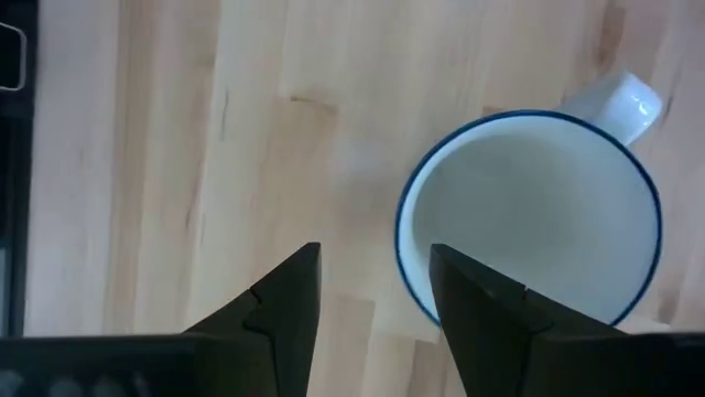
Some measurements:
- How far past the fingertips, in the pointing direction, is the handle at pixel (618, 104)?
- About 2.2cm, forward only.
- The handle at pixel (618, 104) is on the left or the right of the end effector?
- Easy: right.
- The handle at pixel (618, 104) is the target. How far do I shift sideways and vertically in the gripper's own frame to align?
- It's 7.5cm to the right and 4.4cm up.
